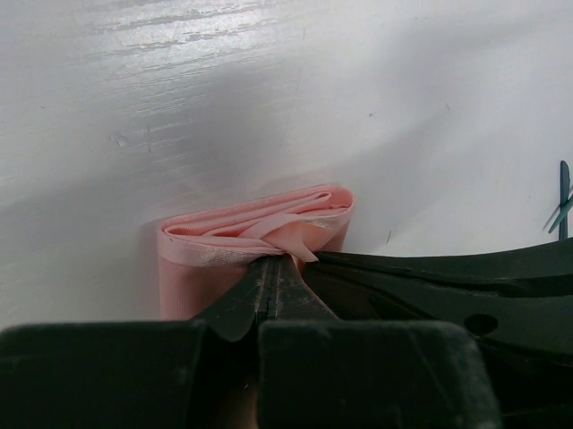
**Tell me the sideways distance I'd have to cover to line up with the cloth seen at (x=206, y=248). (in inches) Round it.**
1 inch left.

